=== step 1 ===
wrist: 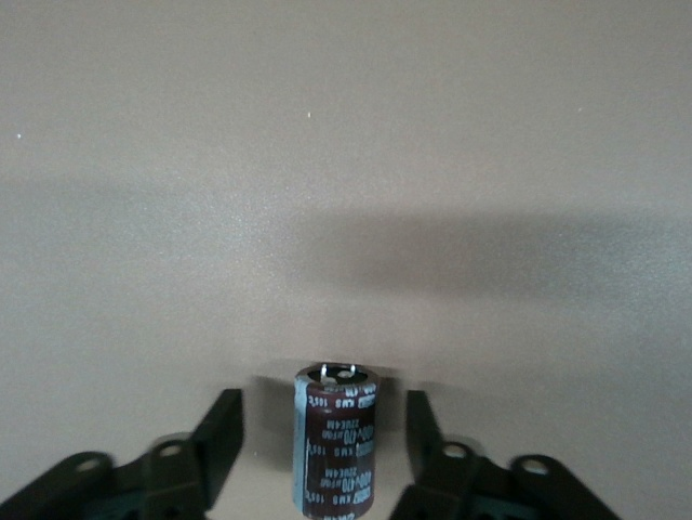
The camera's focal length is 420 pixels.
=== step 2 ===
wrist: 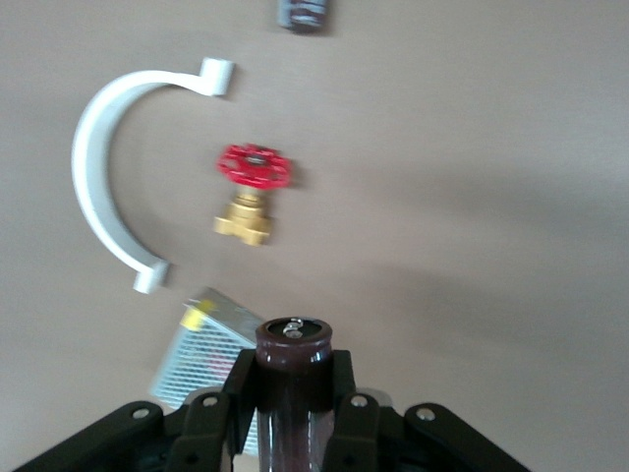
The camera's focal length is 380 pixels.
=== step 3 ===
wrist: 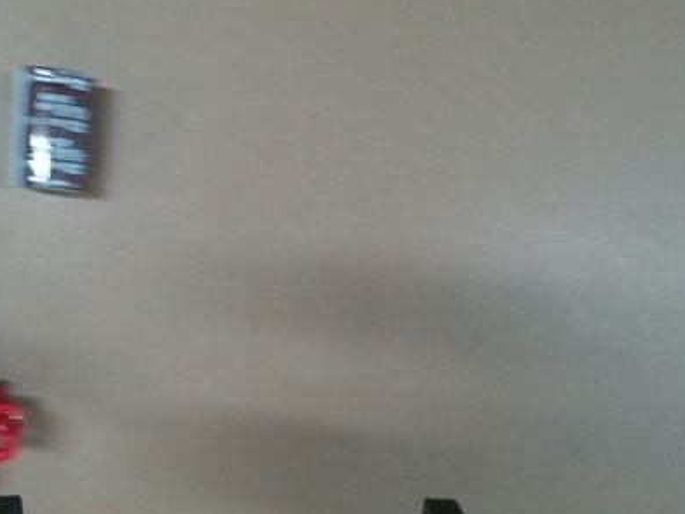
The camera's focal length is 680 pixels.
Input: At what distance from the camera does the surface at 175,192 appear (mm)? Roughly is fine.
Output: Its depth is about 283 mm.
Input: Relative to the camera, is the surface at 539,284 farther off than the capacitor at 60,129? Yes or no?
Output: yes
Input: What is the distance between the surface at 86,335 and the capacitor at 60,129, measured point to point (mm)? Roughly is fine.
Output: Around 88 mm, point to point.
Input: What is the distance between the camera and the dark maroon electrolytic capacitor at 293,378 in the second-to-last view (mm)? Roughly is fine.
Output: That's 133 mm.
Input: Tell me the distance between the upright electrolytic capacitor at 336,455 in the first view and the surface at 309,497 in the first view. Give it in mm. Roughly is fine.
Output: Around 18 mm.
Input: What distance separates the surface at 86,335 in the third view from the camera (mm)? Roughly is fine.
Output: I'd estimate 279 mm.
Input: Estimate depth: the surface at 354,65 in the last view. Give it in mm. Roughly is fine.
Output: Looks like 293 mm.
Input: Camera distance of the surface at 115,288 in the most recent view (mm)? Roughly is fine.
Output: Maybe 281 mm.
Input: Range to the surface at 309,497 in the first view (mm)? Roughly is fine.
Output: The surface at 309,497 in the first view sits about 139 mm away.
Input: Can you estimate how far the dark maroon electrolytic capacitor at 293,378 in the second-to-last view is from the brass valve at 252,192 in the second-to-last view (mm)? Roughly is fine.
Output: Close to 177 mm.
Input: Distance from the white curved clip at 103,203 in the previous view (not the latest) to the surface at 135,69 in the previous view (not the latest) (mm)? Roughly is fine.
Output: They're about 113 mm apart.
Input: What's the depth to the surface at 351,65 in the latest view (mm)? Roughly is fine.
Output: Around 293 mm.
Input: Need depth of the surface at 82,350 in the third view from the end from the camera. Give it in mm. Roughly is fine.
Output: Roughly 174 mm.
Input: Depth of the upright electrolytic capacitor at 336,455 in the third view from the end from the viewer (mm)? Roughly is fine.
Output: The camera is 136 mm from the upright electrolytic capacitor at 336,455 in the third view from the end.
